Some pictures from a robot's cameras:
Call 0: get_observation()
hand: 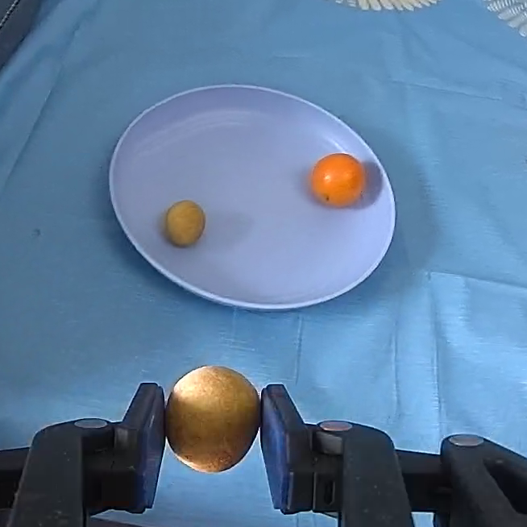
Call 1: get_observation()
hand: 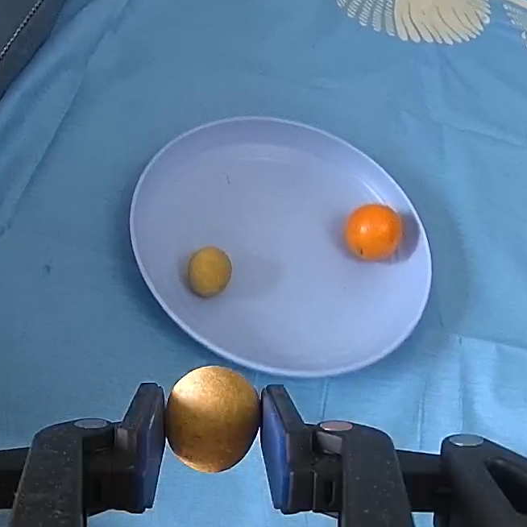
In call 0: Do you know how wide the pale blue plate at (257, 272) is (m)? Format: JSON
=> {"value_m": 0.199}
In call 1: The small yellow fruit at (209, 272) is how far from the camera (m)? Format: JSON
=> {"value_m": 0.354}
